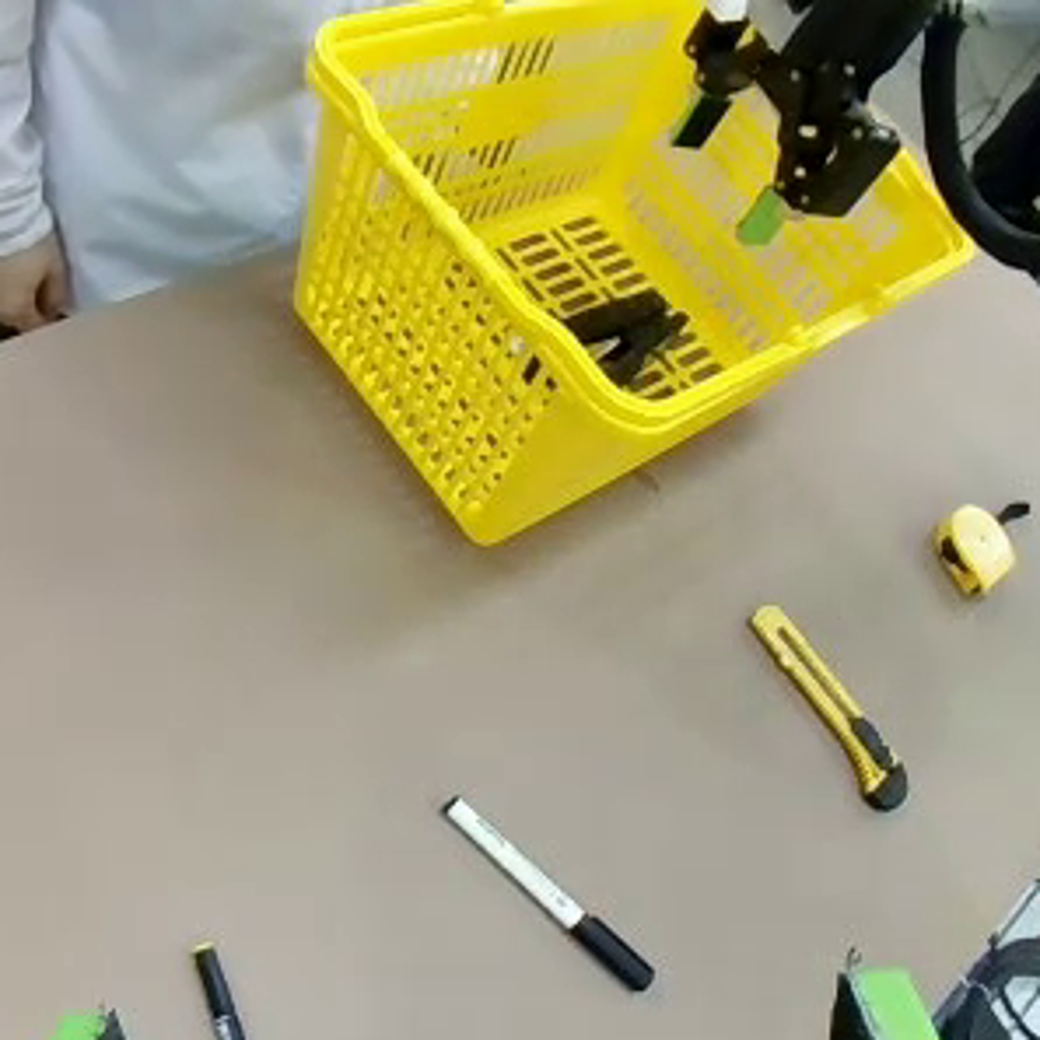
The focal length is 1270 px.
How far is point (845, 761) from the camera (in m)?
0.72
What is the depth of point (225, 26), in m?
0.70
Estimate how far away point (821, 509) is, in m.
0.81
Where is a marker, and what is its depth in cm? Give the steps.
Position in the image: (590, 933)
Opposite edges: (445, 804), (649, 985)
Apparent size = sqrt((649 - 445)**2 + (985 - 804)**2) = 273 px
Real size ~ 13.9 cm
Distance = focal length * real size / apparent size = 1270 * 13.9 / 273 = 64.7 cm
